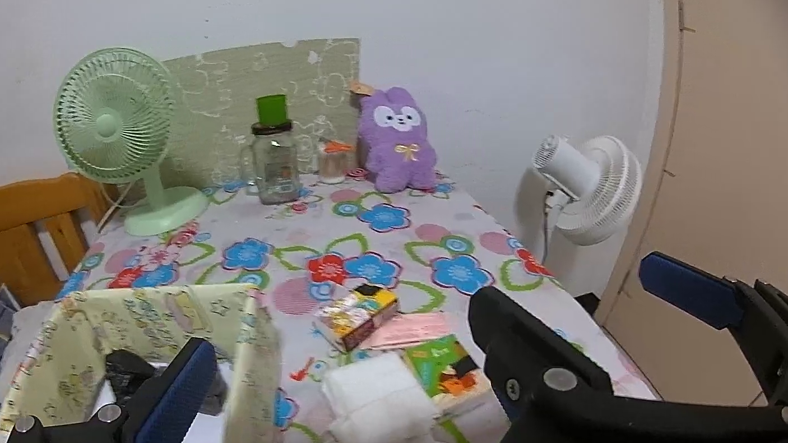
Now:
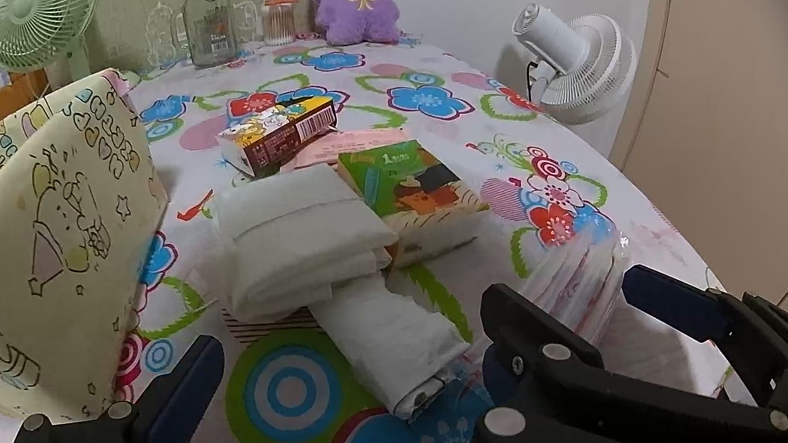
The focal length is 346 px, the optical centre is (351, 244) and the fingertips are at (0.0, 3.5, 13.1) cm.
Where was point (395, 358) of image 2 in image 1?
out of view
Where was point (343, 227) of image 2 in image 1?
[410, 407]
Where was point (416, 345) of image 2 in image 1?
out of view
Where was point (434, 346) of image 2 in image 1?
out of view
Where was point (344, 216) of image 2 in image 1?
[411, 399]
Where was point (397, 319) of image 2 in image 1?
out of view
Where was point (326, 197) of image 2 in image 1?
[400, 385]
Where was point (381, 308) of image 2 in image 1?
out of view
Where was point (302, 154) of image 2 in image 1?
[375, 335]
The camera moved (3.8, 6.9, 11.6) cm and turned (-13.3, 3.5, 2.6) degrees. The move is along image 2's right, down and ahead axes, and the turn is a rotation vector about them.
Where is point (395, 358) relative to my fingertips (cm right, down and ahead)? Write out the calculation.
Match in image 1: out of view, so can't triangulate
Estimated depth ≈ 11.1 cm
Right of the camera ≈ 1.5 cm
Down from the camera ≈ 3.8 cm
From the fingertips = (right, down, depth) - fingertips = (1.5, 3.8, 11.1) - (0.0, 3.5, 13.1) = (1.5, 0.3, -2.0) cm
Between the fingers? yes
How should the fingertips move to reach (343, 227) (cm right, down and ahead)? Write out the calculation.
Match in image 1: (410, 407)
Lens distortion: too large to triangulate
Estimated depth ≈ 14.1 cm
Right of the camera = (x - centre x) * depth / focal length = (343 - 351) * 14.1 / 346 = -0.3 cm
Down from the camera = (y - centre y) * depth / focal length = (227 - 244) * 14.1 / 346 = -0.7 cm
From the fingertips = (right, down, depth) - fingertips = (-0.3, -0.7, 14.1) - (0.0, 3.5, 13.1) = (-0.3, -4.2, 1.0) cm
Between the fingers? no
